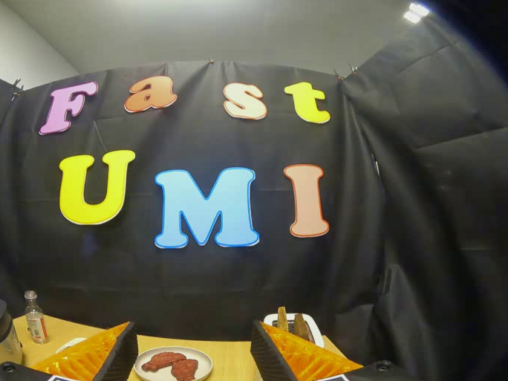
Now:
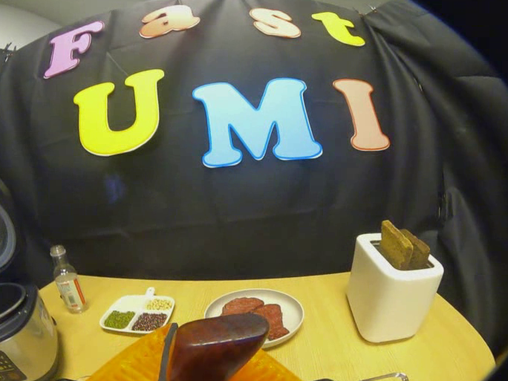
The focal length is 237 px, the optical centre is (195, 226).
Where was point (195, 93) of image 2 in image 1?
[157, 178]
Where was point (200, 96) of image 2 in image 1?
[160, 182]
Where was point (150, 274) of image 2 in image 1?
[103, 324]
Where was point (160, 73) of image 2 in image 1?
[131, 154]
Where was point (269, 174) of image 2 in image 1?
[210, 257]
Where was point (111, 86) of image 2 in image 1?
[91, 159]
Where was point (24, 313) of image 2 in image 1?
[1, 331]
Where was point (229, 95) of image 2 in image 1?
[185, 183]
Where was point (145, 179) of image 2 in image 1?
[107, 248]
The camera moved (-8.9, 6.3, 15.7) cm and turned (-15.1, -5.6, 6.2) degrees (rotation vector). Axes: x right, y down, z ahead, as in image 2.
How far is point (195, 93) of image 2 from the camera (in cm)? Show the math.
Same point in image 1: (157, 178)
Lens distortion: too large to triangulate
Depth: about 62.7 cm
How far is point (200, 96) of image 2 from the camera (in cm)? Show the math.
Same point in image 1: (160, 182)
Lens distortion: too large to triangulate
Depth: about 62.8 cm
